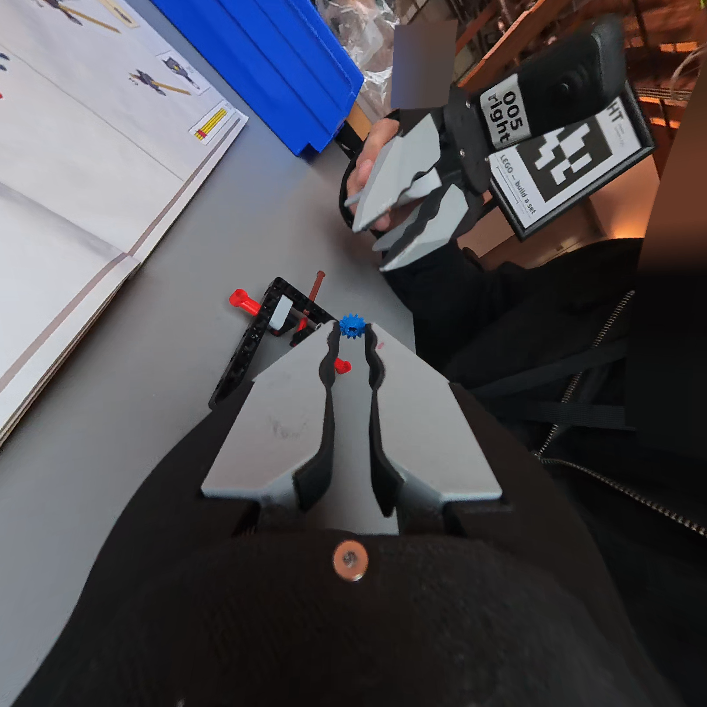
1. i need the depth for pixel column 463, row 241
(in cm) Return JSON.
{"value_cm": 446.0}
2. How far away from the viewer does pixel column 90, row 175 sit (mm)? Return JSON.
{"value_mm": 148}
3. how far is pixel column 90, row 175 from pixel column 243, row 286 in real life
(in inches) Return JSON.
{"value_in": 3.5}
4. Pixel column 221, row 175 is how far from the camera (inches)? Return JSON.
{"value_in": 9.4}
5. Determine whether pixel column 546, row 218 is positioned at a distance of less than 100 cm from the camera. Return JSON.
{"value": true}
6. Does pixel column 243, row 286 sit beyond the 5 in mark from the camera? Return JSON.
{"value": true}
